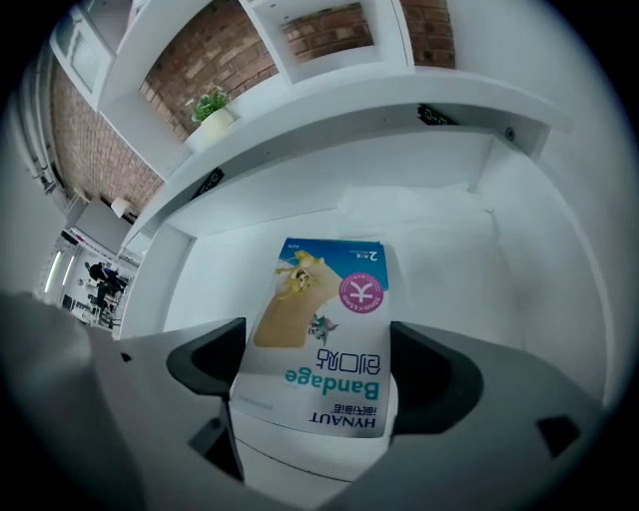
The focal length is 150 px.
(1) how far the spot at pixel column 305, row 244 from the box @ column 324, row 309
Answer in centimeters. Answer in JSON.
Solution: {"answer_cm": 5.2}
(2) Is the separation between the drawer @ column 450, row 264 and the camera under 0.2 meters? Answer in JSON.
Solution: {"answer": true}
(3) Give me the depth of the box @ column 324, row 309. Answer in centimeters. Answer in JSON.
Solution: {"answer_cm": 9.8}
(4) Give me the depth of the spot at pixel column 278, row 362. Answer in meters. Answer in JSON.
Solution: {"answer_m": 0.078}
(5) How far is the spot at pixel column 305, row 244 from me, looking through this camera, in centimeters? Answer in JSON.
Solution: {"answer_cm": 11.9}
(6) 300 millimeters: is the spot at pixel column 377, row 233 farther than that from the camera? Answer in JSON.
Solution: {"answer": false}
